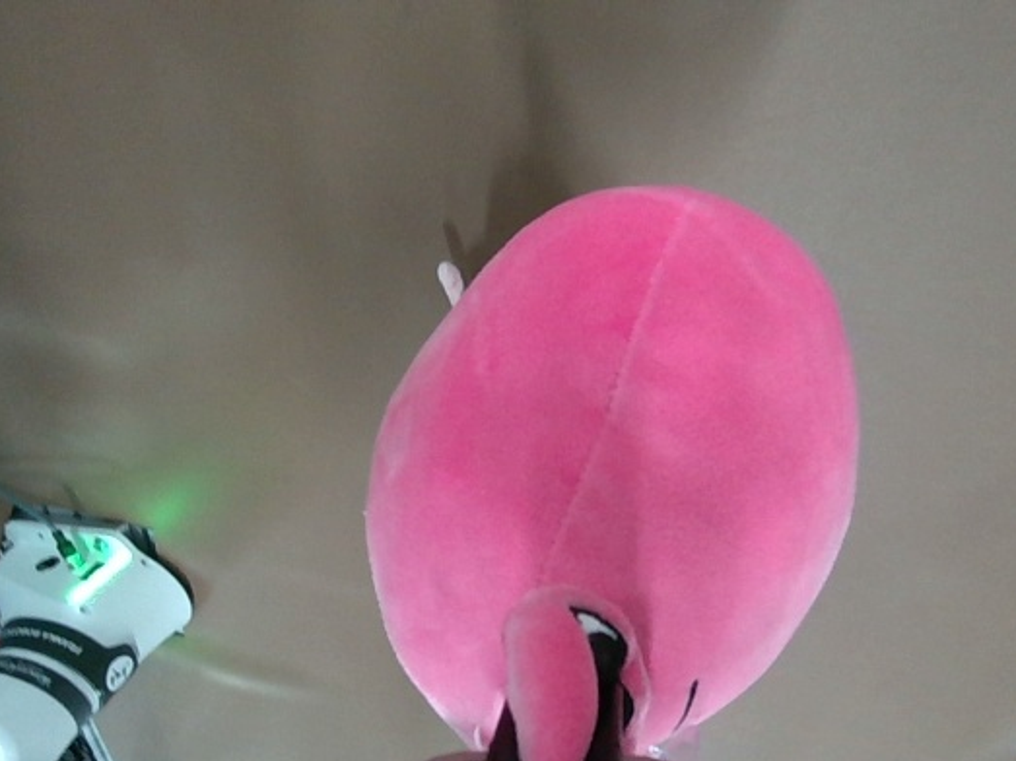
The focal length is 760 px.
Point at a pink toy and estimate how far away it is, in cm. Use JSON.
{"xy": [616, 437], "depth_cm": 16.5}
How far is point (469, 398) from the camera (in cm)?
17.6
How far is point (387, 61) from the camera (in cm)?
48.3
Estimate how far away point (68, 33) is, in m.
0.51
